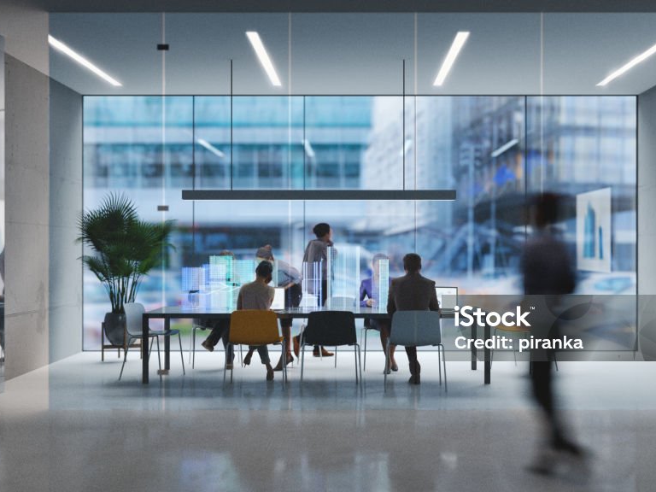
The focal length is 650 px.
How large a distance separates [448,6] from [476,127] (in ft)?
10.9

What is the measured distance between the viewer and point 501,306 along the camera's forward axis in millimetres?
8509

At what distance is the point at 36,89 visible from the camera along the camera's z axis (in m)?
7.62

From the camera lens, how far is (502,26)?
5850 mm

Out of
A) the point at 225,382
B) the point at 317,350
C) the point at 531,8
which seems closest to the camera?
the point at 531,8

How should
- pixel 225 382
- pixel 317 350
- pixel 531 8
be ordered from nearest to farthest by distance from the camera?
pixel 531 8, pixel 225 382, pixel 317 350

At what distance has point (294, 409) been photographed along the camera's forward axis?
546 cm

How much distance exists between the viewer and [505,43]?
20.7ft

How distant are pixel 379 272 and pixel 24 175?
422cm

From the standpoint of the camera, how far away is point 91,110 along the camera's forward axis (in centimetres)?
879

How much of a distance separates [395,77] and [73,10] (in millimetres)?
3564

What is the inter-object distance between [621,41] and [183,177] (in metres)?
5.57

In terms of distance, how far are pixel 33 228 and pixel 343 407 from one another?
429cm

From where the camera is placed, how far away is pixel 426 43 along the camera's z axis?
636 cm

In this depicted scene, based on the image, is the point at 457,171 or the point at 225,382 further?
the point at 457,171

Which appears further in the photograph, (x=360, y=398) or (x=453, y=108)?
(x=453, y=108)

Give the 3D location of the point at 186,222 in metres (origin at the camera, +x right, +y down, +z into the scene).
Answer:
(-1.89, -0.31, 8.79)

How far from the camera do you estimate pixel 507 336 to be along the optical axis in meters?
6.27

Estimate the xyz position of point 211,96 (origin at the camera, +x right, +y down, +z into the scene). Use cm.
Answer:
(-153, -196, 863)

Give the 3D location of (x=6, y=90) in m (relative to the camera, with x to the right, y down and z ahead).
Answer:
(-3.40, -1.64, 7.03)

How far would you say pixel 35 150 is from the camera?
24.8ft

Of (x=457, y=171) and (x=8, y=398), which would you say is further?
(x=457, y=171)

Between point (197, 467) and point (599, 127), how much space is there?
671cm
